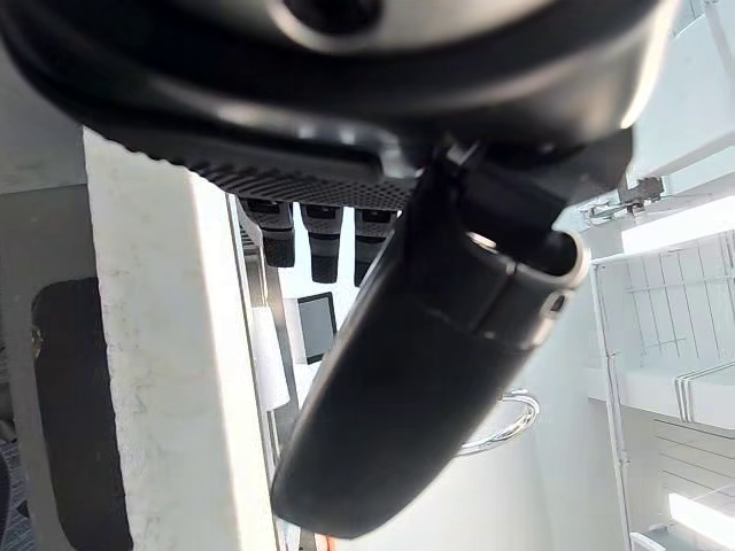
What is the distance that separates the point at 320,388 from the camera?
66 millimetres

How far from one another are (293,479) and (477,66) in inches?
3.24

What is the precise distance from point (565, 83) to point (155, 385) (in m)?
0.126

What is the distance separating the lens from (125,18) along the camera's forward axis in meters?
0.040

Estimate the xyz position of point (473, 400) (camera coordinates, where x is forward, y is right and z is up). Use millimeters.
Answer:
(61, 16, -20)

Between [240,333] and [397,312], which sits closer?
[397,312]

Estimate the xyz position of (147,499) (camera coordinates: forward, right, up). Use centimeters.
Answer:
(10.3, -7.1, -6.3)

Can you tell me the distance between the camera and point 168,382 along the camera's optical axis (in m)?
0.107

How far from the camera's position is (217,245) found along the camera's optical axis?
116 millimetres

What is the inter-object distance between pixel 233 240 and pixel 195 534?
0.097m

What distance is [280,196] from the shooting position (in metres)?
0.081

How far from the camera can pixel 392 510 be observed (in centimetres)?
7.5

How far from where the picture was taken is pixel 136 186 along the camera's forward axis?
11.2 centimetres

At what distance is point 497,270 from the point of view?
52mm

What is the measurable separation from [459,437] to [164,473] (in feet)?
0.307

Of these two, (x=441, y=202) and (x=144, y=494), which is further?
(x=144, y=494)

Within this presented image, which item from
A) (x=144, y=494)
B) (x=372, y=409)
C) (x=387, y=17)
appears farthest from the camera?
(x=144, y=494)

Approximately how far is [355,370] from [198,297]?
7.0 cm

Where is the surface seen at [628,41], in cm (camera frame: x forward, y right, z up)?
(4.0, 2.9, 2.9)

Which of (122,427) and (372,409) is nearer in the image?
(372,409)

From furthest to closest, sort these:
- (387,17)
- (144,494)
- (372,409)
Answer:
(144,494) > (372,409) > (387,17)

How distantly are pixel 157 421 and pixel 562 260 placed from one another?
11.9cm

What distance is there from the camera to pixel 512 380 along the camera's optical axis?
0.204ft
